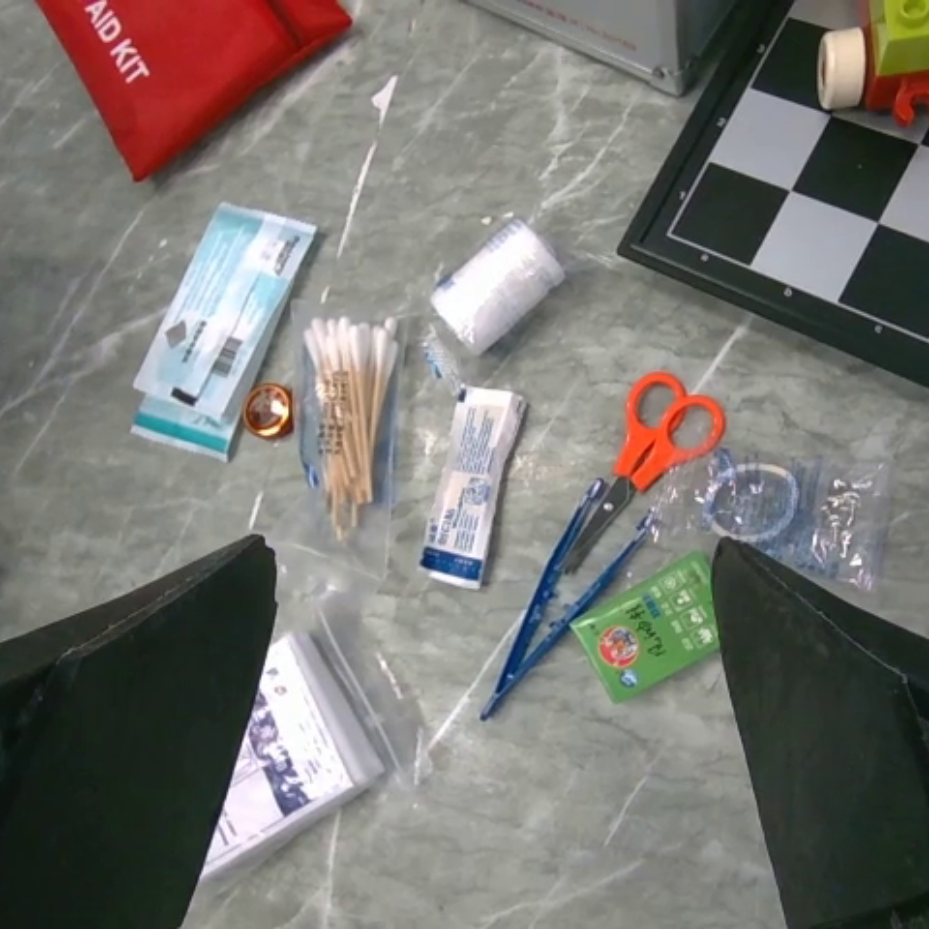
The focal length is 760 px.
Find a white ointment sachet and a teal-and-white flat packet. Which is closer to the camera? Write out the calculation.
White ointment sachet: at (473, 484), depth ≈ 32.0 cm
Teal-and-white flat packet: at (227, 320), depth ≈ 36.3 cm
Compare the depths: 32.0 < 36.3
Closer: white ointment sachet
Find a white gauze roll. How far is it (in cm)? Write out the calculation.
Position in the image: (496, 285)
Edges: (449, 328), (548, 243)
Size in the image = sqrt((548 - 449)^2 + (328 - 243)^2) = 130 px
Physical size ≈ 5.3 cm
Distance = focal length * physical size / size in the image = 760 * 5.3 / 130 = 31.0 cm
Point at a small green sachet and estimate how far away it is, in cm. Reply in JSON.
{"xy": [651, 631], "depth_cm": 28.5}
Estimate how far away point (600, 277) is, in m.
0.33
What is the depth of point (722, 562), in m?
0.14
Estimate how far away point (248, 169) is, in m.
0.39
